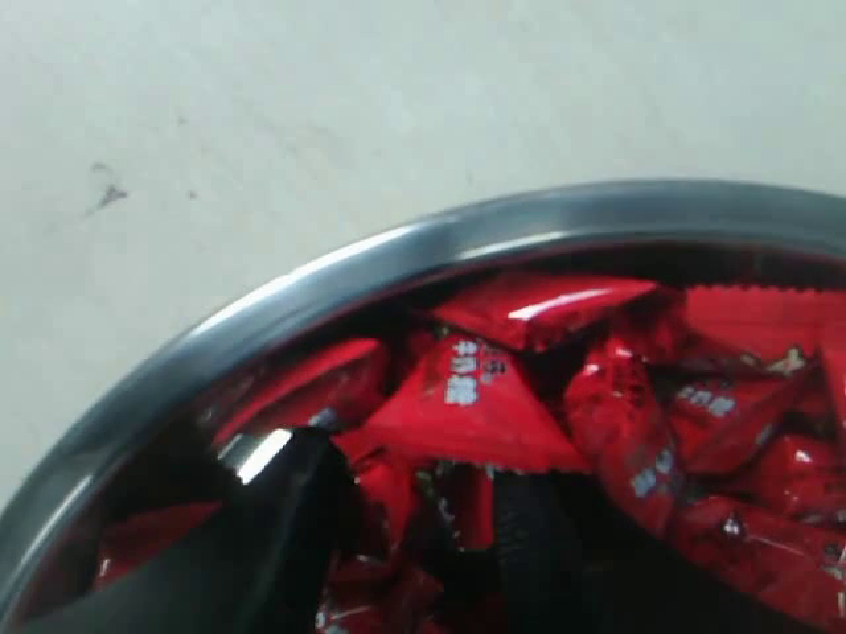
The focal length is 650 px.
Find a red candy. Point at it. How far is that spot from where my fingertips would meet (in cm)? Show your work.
Where the fingertips would meet: pixel (417, 462), depth ~ 12.0 cm
Red candy: pixel (521, 309), depth ~ 9.6 cm
Ahead = object depth - fingertip depth = 9.6 - 12.0 = -2.4 cm
Right of the fingertips ~ 1.6 cm
Down from the fingertips ~ -2.9 cm
Straight-line distance = sqrt(ahead**2 + right**2 + down**2) = sqrt((-2.4)**2 + 1.6**2 + (-2.9)**2) = 4.1 cm
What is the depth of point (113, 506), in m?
0.103
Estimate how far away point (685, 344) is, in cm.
9.5
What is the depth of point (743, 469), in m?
0.107
